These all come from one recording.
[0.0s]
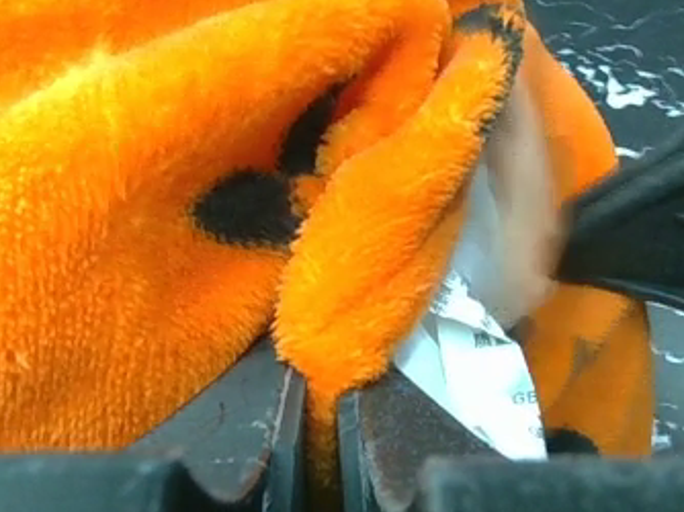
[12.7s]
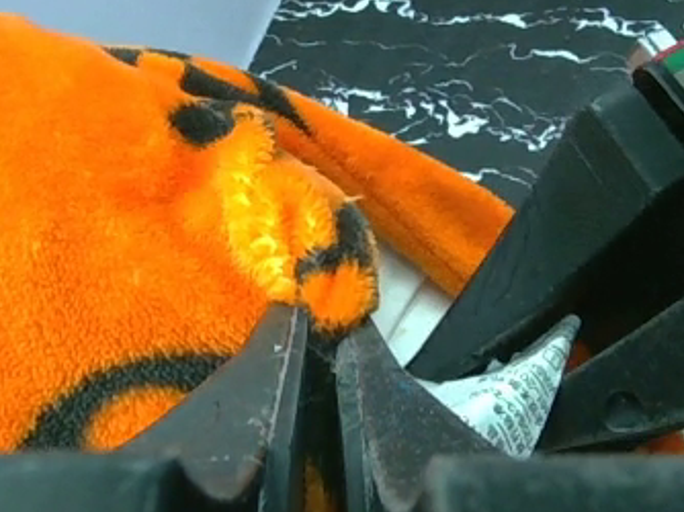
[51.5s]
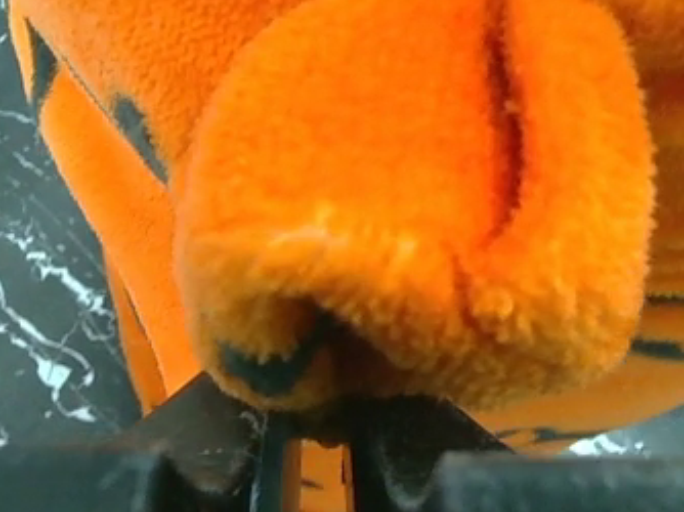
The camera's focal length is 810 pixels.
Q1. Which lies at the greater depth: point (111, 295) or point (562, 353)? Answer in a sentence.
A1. In terms of distance to the camera, between point (111, 295) and point (562, 353) the larger belongs to point (111, 295).

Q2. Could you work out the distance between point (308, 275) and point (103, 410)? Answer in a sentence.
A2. Measured in 3D, the distance from point (308, 275) to point (103, 410) is 39.8 centimeters.

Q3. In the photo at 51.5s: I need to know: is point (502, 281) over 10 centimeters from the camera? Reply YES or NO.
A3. NO.

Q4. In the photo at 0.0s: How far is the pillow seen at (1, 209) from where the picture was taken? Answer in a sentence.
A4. The distance from the camera to the pillow seen at (1, 209) comes out to 9.9 centimeters.

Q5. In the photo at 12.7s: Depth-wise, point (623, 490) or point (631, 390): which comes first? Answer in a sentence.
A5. Comparing how far point (623, 490) and point (631, 390) are from the camera, the nearer is point (623, 490).

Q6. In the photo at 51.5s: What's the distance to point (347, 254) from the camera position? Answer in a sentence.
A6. Seen from the camera, point (347, 254) lies at a depth of 8.3 centimeters.

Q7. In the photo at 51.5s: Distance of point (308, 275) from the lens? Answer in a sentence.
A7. The camera sees point (308, 275) at a depth of 8.3 centimeters.

